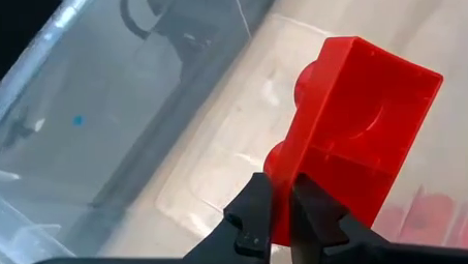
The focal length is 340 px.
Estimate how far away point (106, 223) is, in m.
0.26
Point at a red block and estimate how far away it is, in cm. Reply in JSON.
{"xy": [365, 92], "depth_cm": 9.2}
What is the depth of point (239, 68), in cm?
29.5
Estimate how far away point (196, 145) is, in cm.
27.9
